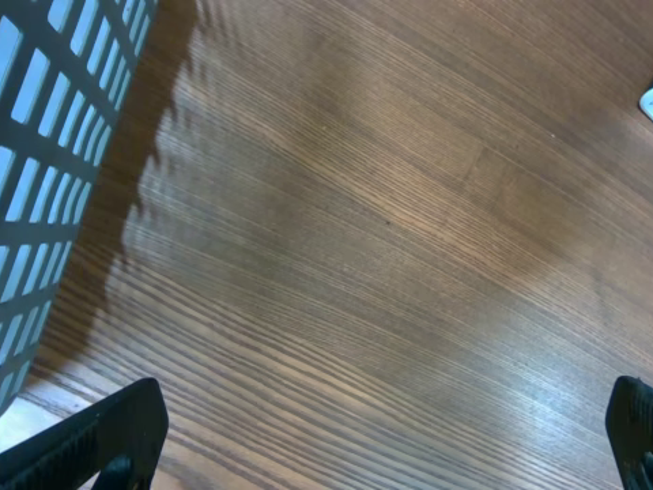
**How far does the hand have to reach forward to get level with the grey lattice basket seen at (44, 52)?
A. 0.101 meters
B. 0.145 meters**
A

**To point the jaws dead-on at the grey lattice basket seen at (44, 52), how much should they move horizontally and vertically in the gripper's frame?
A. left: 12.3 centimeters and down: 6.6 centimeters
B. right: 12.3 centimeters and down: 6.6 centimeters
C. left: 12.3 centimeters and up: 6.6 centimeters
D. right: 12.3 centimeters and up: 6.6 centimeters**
C

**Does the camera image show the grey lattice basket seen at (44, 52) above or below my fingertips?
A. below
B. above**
B

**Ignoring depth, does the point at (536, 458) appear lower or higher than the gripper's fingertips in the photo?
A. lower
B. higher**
A

